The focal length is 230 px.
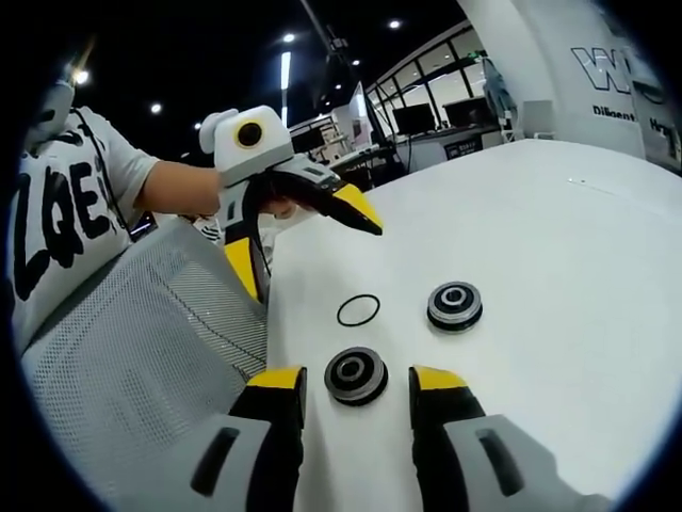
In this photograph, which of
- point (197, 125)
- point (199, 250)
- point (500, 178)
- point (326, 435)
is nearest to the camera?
point (326, 435)

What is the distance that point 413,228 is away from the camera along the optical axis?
0.322 m

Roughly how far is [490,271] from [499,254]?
0.031 metres

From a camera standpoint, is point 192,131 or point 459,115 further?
point 192,131

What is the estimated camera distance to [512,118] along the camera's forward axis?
143.9 centimetres

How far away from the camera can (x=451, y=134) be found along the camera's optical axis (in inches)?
66.79

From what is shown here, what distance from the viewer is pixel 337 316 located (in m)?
0.220

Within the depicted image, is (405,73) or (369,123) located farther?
(405,73)

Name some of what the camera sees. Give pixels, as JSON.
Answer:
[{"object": "ring", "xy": [358, 312]}]

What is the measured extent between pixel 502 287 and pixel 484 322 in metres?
0.043

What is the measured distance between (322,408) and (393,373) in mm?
57

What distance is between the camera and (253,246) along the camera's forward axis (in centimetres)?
14.4

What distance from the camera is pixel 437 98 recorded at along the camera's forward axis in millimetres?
2837

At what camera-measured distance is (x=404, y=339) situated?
0.540 ft

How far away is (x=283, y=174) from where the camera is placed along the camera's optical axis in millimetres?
191

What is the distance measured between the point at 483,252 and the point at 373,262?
5.31 inches

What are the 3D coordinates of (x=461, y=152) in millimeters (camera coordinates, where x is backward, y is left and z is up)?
(-1766, -1044, 1031)

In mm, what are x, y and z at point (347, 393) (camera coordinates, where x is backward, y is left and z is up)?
(-124, 2, -82)
